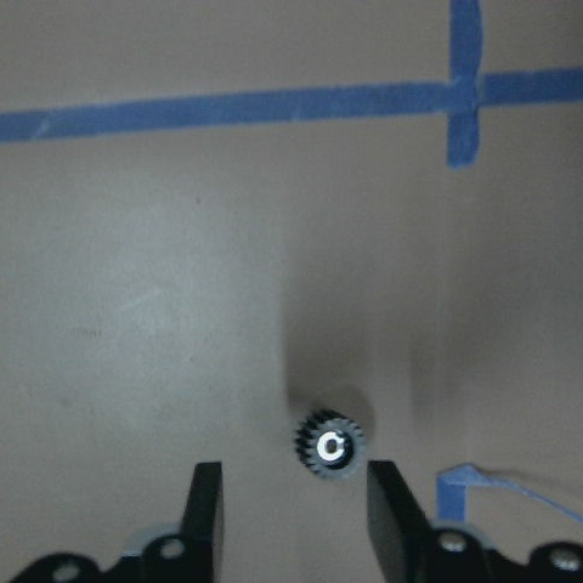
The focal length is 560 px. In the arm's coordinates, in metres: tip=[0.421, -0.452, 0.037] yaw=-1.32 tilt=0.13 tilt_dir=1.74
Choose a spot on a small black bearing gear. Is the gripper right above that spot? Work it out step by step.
Small black bearing gear: pixel (329, 440)
Spot straight below the gripper: (300, 443)
Gap right in the image ≈ 0.010 m
Gap up in the image ≈ 0.002 m
Image right, in the arm's axes = (cos(yaw), sin(yaw)) = (cos(-1.32), sin(-1.32)) = (0.248, -0.969)
Image up, in the arm's axes = (-sin(yaw), cos(yaw)) = (0.969, 0.248)
Move = gap right * image right + gap up * image up = 0.010 * (0.248, -0.969) + 0.002 * (0.969, 0.248) = (0.004, -0.009) m
Target = tip + move = (0.421, -0.452) + (0.004, -0.009) = (0.425, -0.461) m
Length of the move = sqrt(0.004^2 + (-0.009)^2) = 0.010 m
Lined up (within 0.02 m)? 0.010 < 0.02, so yes
